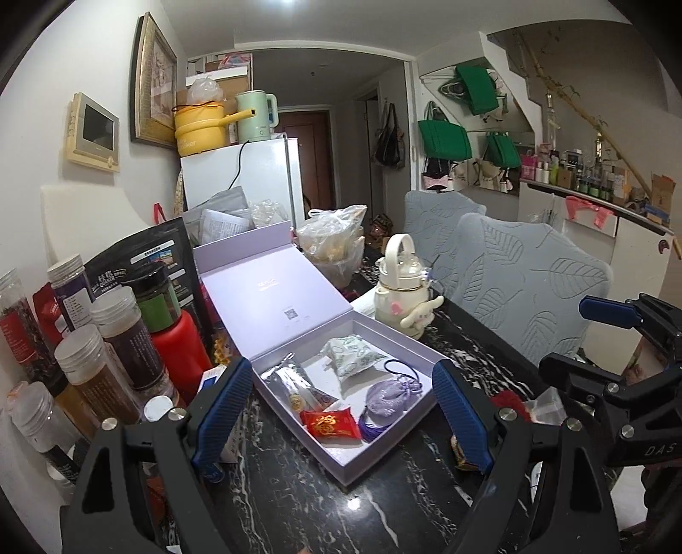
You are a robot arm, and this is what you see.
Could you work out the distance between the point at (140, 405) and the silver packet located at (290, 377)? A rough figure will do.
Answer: Close to 22 centimeters.
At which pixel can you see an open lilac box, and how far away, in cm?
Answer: (363, 459), 24 centimeters
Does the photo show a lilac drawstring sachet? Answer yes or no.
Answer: yes
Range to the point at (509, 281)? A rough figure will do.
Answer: About 53 centimeters from the camera.
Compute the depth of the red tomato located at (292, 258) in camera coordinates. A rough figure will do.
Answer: This photo doesn't show any red tomato.
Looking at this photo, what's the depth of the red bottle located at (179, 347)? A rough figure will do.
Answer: Estimated at 29 centimeters.
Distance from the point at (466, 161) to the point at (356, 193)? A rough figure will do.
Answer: Roughly 176 centimeters.
